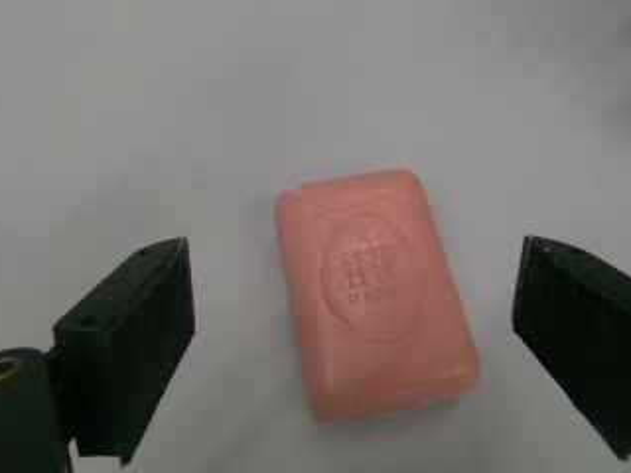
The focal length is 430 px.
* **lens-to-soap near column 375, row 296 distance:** 13.2 cm
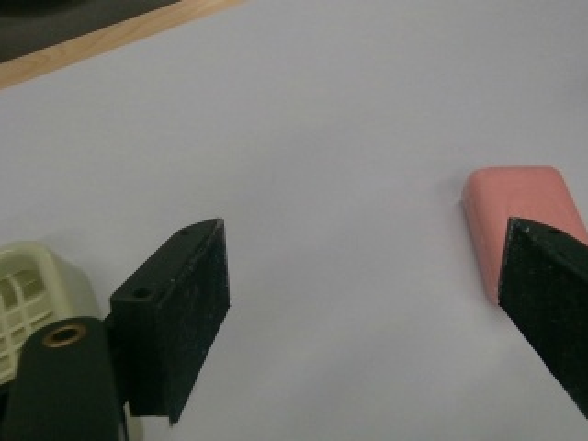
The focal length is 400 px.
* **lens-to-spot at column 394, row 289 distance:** 21.2 cm
